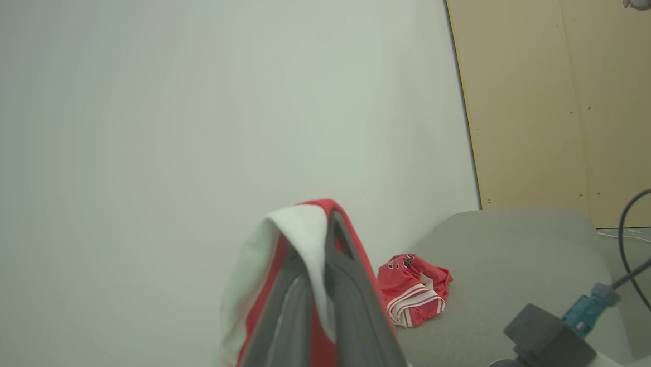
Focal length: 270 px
Give the depth of pixel (x=486, y=184) relative to the camera. Measure in meters. Return JSON. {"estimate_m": 1.61}
Give the depth of pixel (x=498, y=213) relative to the camera. Measure in meters. Return JSON. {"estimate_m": 1.14}
Give the depth of the seat at (x=505, y=255) relative to the camera. Measure in meters. Return JSON. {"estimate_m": 0.73}
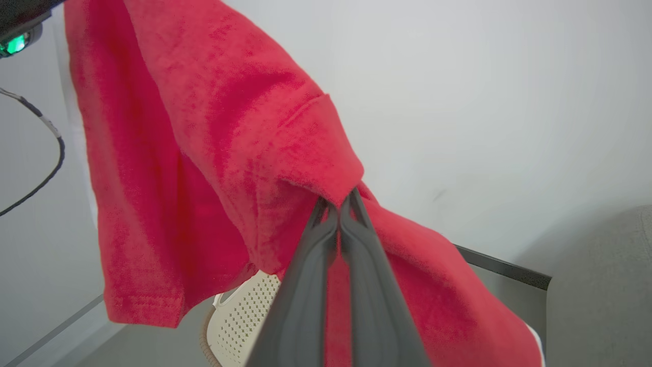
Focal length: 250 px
Give the depth of pixel (x=354, y=92) relative to the camera. Measure in meters. Return JSON. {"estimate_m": 0.56}
Give the depth of pixel (x=551, y=55) relative to the camera. Measure in meters. Return JSON. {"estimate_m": 0.34}
Give the depth of pixel (x=593, y=165) relative to the camera. Measure in meters. Return JSON. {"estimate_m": 0.37}
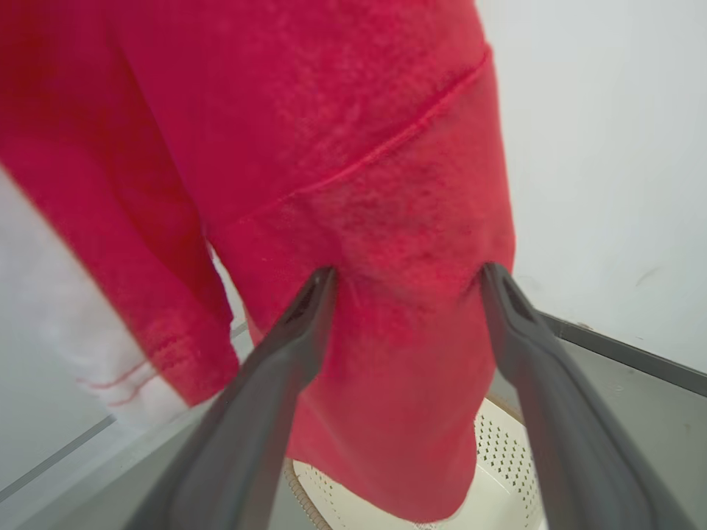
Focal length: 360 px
Give the depth of pixel (x=580, y=28) relative to the camera. Measure in meters. Return JSON. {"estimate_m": 0.37}
Give the depth of pixel (x=431, y=448) relative to the camera. Measure in meters. Return JSON. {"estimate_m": 0.14}
Give the depth of pixel (x=80, y=509) relative to the camera. Measure in meters. Return JSON. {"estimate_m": 0.53}
